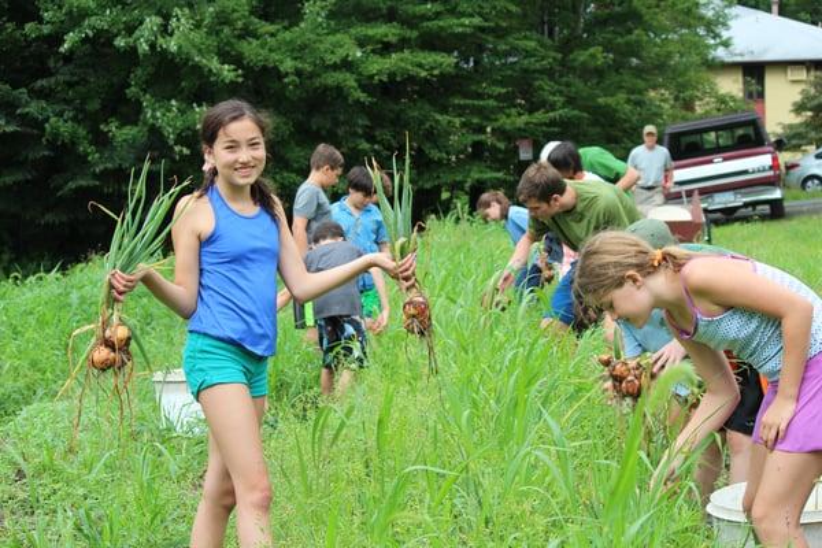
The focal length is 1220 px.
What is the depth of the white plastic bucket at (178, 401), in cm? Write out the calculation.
Endpoints: (167, 369), (188, 433)
Actual span ≈ 35.6 cm
Apparent span = sqrt((188 - 167)^2 + (433 - 369)^2) = 67 px
Distance = focal length * actual span / apparent span = 1220 * 35.6 / 67 = 648.2 cm
